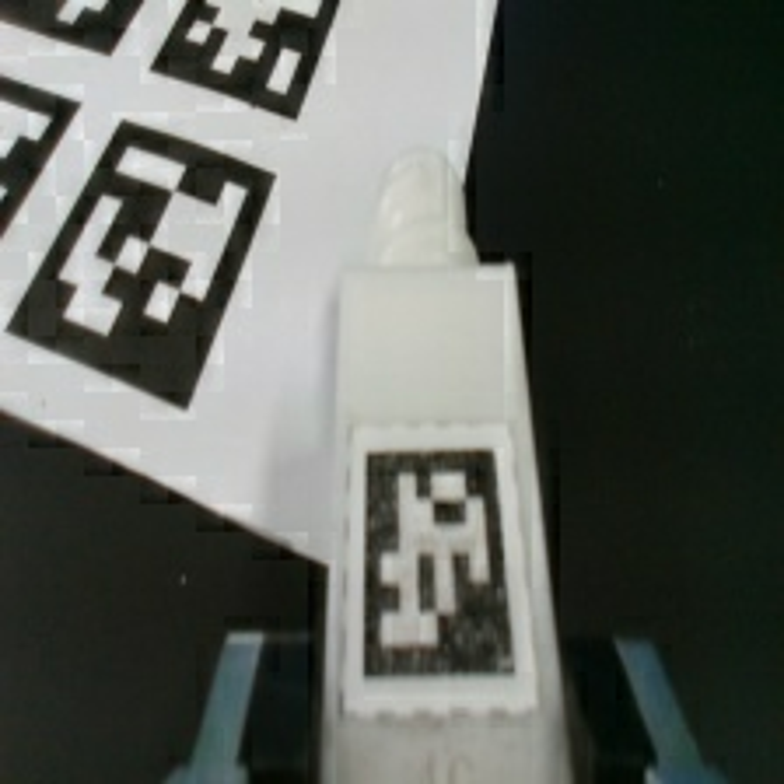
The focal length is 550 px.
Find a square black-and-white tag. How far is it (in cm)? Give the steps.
Location: (138, 285)
Edge pixels: (68, 223), (229, 291)
Size in the image = sqrt((229 - 68)^2 + (291 - 223)^2) = 175 px
Physical size ≈ 4.6 cm
Depth = focal length * physical size / size in the image = 550 * 4.6 / 175 = 14.5 cm
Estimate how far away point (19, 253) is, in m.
0.140
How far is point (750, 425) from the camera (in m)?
0.123
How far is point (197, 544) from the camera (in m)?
0.111
